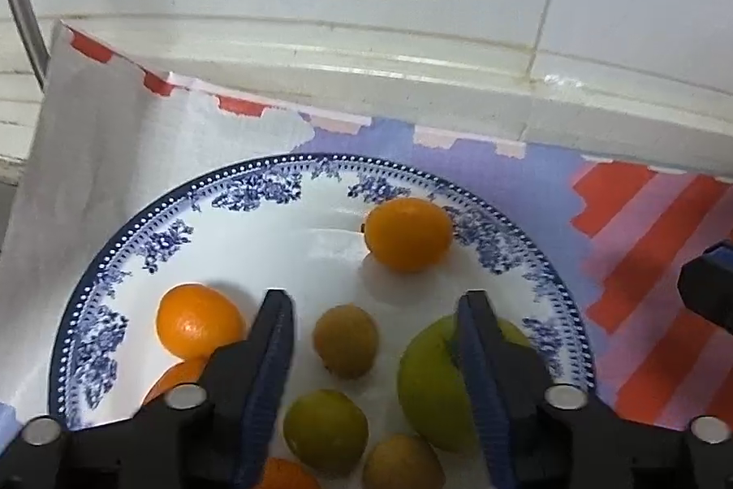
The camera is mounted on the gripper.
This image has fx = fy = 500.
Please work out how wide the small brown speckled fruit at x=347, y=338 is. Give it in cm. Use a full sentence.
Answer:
To fit around the small brown speckled fruit at x=347, y=338, the fingers should spread 2.4 cm.
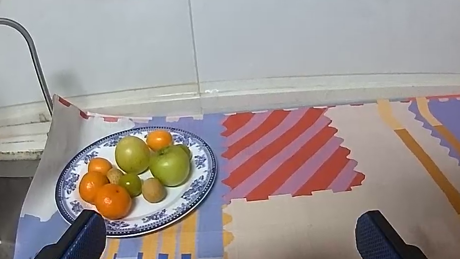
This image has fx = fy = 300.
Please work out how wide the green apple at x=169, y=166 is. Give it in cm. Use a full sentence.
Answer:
To fit around the green apple at x=169, y=166, the fingers should spread 4.6 cm.
